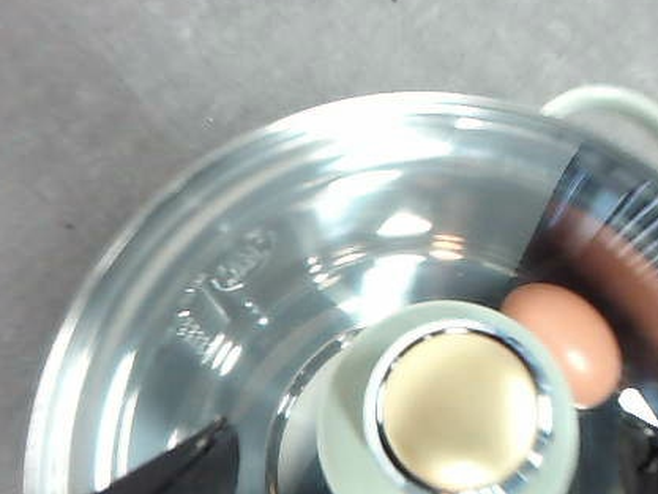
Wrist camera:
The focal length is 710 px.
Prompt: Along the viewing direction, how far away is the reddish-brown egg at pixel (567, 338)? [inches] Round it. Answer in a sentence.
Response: In camera coordinates, the reddish-brown egg at pixel (567, 338) has a depth of 11 in.

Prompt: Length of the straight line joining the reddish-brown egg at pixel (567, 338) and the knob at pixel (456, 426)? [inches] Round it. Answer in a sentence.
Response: The direct distance between the reddish-brown egg at pixel (567, 338) and the knob at pixel (456, 426) works out to 5 in.

